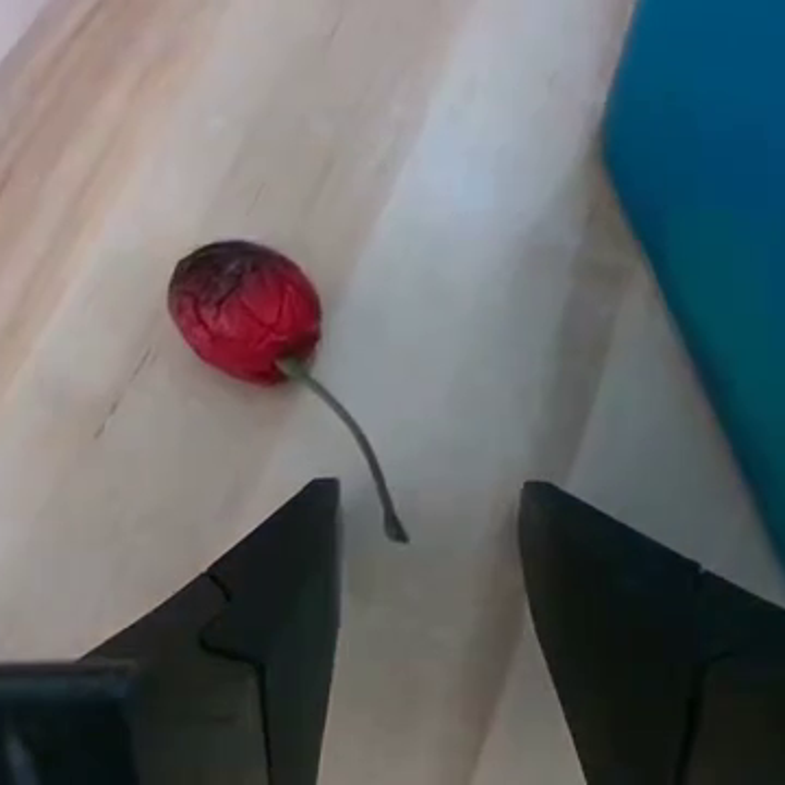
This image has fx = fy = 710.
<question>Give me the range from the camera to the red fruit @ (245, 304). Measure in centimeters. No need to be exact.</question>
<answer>10 cm</answer>
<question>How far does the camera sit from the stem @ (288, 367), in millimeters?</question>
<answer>109 mm</answer>
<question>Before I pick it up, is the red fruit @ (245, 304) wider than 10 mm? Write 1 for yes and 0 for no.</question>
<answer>1</answer>
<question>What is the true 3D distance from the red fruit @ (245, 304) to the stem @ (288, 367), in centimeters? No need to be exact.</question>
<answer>1 cm</answer>
